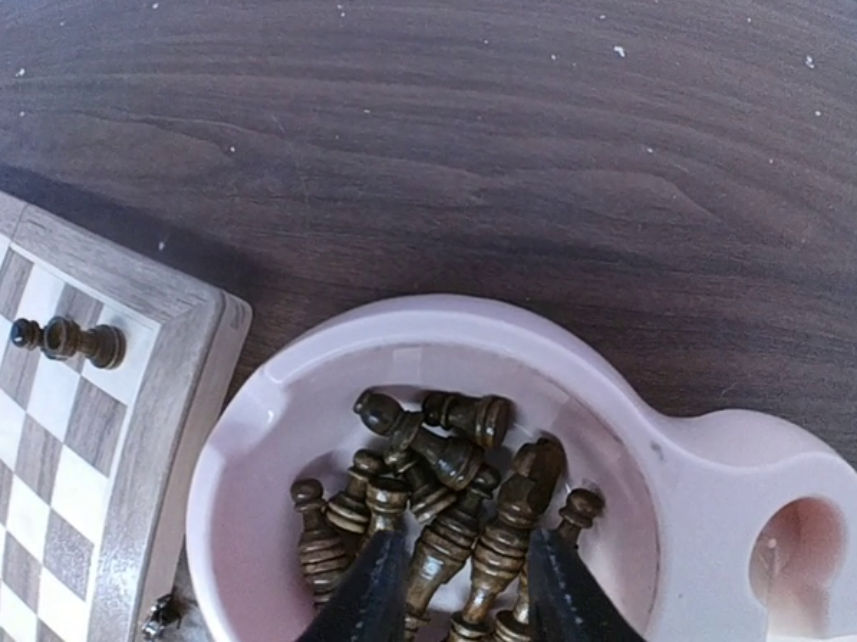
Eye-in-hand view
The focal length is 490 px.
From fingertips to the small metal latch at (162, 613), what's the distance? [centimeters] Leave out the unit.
15.3

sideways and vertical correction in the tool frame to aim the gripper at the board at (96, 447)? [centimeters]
left: 14.1, down: 2.5

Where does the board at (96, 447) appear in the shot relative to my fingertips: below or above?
above

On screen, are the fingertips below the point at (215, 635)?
no

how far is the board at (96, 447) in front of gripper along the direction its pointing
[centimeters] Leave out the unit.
4.6

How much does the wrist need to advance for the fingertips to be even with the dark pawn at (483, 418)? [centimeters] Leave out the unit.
5.5

